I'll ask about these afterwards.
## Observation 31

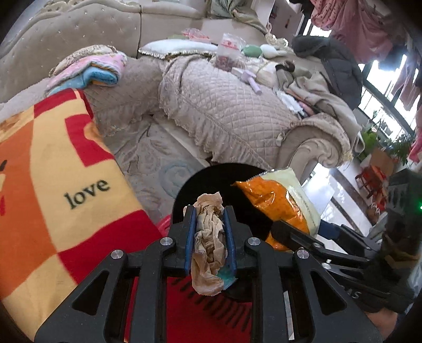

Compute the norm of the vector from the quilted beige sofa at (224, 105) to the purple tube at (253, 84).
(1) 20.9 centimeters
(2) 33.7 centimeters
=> (1) 20.9 centimeters
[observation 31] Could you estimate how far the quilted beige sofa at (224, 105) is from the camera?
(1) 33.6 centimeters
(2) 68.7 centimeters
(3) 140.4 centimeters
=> (2) 68.7 centimeters
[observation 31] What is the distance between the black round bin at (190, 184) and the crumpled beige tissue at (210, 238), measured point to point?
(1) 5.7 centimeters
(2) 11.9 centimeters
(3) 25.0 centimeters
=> (2) 11.9 centimeters
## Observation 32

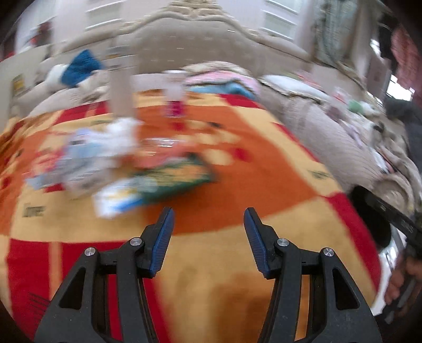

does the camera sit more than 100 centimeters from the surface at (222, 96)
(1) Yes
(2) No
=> (2) No
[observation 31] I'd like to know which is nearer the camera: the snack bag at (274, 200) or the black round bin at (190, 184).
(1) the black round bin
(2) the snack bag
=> (2) the snack bag
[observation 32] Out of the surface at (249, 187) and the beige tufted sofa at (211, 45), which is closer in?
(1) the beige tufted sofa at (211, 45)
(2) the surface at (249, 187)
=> (2) the surface at (249, 187)
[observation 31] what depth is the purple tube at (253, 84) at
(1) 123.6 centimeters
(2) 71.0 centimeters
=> (2) 71.0 centimeters
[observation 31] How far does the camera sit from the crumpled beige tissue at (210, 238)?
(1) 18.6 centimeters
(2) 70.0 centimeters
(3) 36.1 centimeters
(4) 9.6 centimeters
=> (4) 9.6 centimeters
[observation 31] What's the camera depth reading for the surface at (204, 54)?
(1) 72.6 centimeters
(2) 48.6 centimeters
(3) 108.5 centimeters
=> (3) 108.5 centimeters
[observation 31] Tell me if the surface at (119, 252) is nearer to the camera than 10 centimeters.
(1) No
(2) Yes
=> (2) Yes
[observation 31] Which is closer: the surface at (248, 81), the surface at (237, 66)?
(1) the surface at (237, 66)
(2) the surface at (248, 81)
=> (2) the surface at (248, 81)
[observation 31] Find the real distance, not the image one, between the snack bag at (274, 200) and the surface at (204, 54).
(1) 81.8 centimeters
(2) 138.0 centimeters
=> (2) 138.0 centimeters
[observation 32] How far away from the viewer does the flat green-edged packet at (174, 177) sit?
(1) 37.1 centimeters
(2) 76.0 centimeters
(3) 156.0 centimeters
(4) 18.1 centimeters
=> (4) 18.1 centimeters
